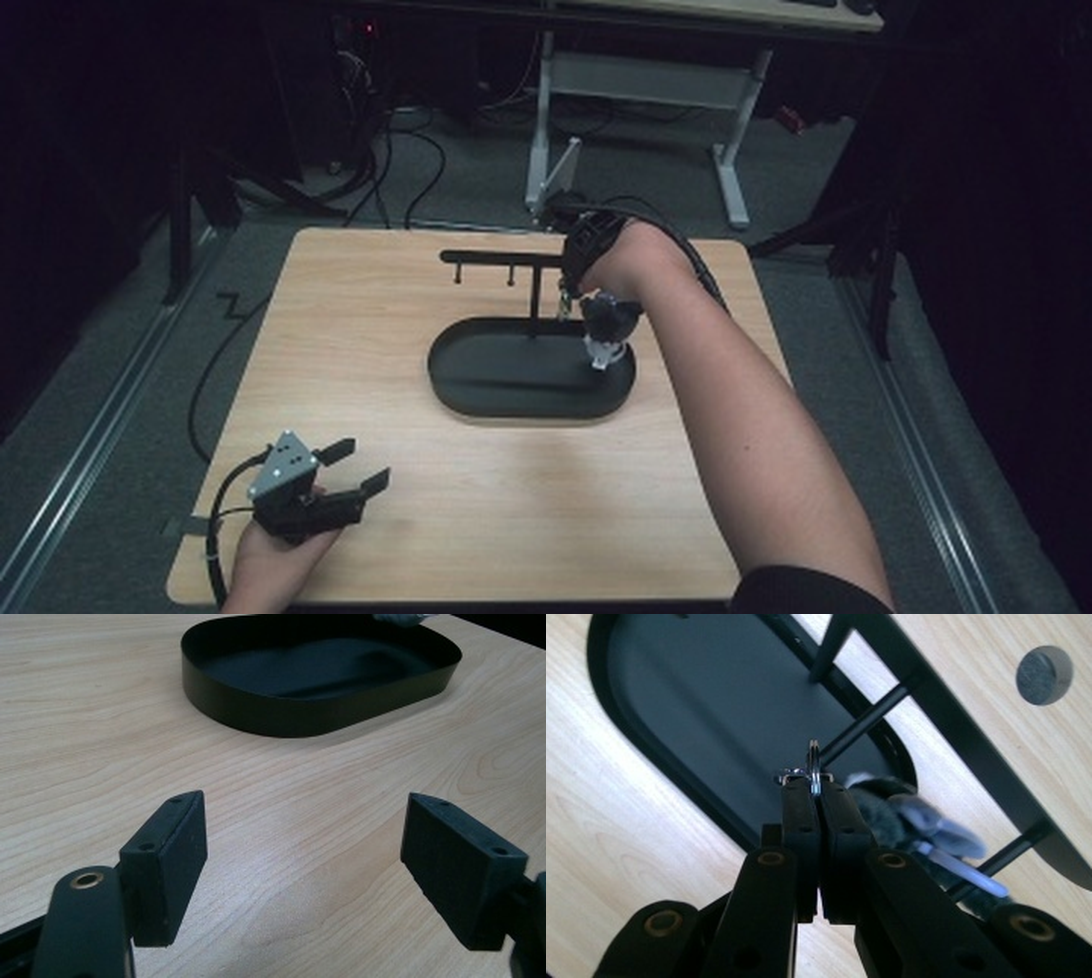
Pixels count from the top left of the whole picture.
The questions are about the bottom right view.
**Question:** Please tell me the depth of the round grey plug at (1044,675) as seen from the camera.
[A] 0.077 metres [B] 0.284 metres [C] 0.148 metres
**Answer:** B

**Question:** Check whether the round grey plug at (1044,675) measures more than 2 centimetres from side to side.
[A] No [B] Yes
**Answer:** B

